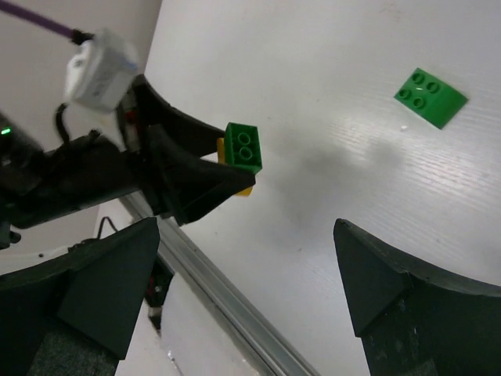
fingertips to the green lego near (425, 94) along approach axis (centimetres): 15
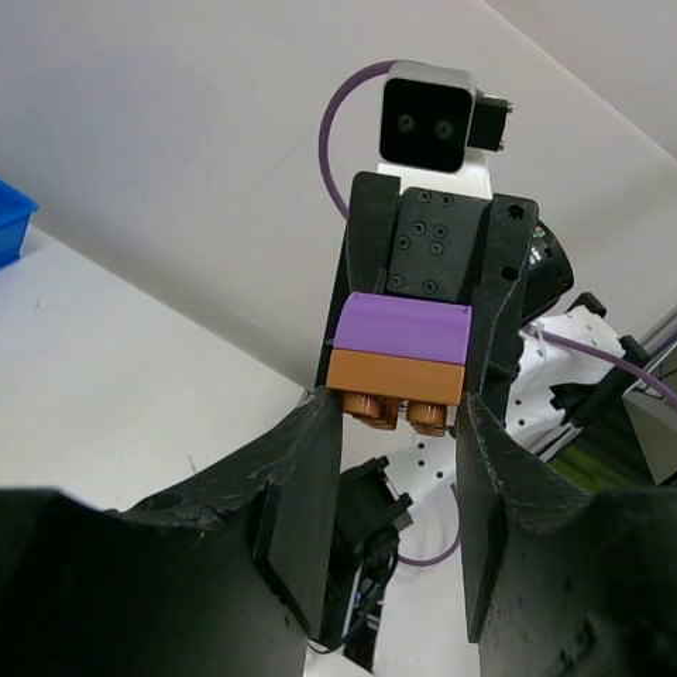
fingertips to the purple-topped brick near (384, 325) along approach axis (centimetres): 1
